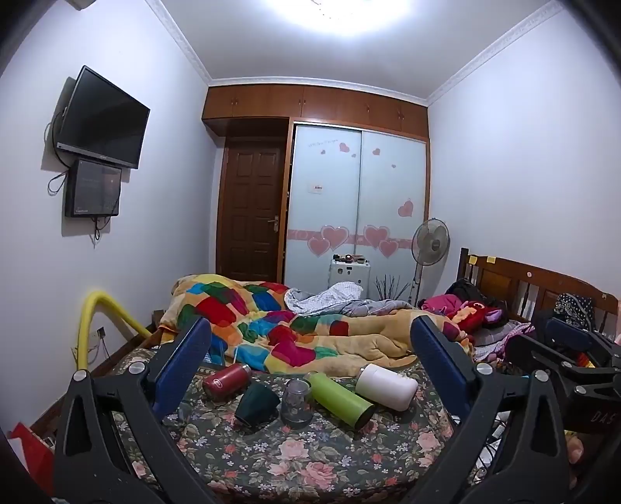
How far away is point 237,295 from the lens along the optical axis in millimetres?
1128

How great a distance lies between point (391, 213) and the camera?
2422 mm

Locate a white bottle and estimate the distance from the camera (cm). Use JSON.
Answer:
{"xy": [386, 386], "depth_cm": 44.8}

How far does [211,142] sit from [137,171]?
5.072ft

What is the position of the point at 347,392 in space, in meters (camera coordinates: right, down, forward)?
(0.078, 0.309, 0.445)

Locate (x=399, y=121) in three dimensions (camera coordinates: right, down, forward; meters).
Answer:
(0.996, -1.447, 2.288)

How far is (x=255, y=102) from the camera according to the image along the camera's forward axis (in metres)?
2.21

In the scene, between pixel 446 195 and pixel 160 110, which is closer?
pixel 160 110

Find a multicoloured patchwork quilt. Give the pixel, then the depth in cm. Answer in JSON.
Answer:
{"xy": [272, 322], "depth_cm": 105.4}

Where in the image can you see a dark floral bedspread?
[295, 461]

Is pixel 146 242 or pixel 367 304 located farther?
pixel 146 242

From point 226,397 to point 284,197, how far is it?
208.8 centimetres

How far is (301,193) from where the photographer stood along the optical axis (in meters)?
2.39

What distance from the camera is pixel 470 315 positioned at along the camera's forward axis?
3.421 ft

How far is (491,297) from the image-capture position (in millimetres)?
1158

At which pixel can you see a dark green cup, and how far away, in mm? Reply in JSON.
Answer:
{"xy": [256, 403], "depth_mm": 396}

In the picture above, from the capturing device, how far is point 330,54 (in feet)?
5.46

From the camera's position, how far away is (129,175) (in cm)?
122.4

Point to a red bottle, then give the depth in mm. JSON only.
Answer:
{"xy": [225, 382], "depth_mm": 460}

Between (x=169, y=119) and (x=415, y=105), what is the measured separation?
8.625 ft

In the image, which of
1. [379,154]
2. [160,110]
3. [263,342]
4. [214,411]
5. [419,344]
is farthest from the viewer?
[379,154]

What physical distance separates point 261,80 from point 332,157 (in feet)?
4.03

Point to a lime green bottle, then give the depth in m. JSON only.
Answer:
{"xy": [342, 399], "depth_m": 0.425}
